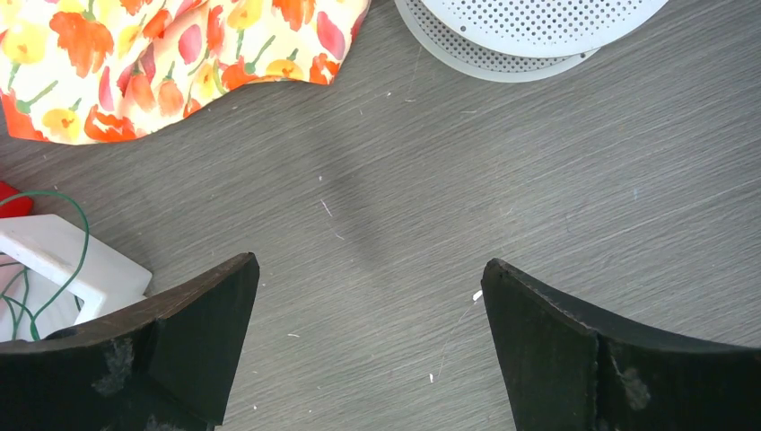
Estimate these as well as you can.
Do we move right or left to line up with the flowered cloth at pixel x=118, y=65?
left
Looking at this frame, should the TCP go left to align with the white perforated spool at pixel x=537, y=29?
no
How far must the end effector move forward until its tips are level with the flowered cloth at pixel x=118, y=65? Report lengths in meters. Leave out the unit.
0.194
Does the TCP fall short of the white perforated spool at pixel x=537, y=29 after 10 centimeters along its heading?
yes
